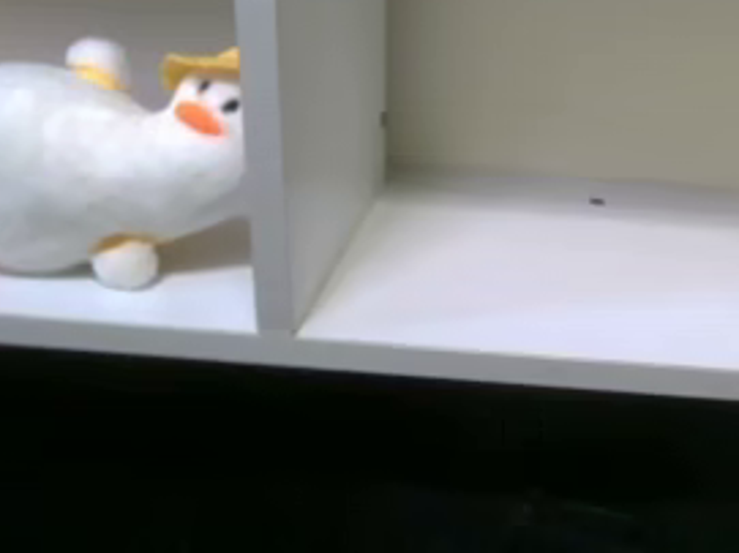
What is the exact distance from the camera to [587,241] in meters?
0.429

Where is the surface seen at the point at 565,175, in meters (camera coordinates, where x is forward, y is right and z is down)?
(0.510, 0.114, -0.059)

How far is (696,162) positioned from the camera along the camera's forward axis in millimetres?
490

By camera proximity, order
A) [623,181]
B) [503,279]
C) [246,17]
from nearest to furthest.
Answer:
[246,17]
[503,279]
[623,181]

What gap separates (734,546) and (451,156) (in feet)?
0.883

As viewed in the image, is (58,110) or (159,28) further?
(159,28)

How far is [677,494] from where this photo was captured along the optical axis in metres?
0.394

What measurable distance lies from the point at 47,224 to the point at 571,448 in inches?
9.80

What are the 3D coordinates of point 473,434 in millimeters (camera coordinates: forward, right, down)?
(446, 53, 80)

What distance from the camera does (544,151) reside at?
508 mm

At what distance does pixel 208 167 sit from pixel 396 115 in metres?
0.162

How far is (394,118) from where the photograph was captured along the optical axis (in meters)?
0.519

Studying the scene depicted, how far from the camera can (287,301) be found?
1.153 feet

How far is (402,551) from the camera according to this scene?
37.9 centimetres

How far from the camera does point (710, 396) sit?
1.074ft

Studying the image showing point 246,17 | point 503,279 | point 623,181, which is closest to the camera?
point 246,17

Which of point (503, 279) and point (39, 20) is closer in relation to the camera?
point (503, 279)

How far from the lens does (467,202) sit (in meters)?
0.474

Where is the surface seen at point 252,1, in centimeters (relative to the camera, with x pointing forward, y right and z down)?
(31.5, -3.6, -9.1)

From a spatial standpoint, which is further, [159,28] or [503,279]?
[159,28]

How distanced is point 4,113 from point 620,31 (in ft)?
0.963

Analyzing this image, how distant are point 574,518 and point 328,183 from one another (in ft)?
0.598

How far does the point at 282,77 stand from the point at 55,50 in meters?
0.253
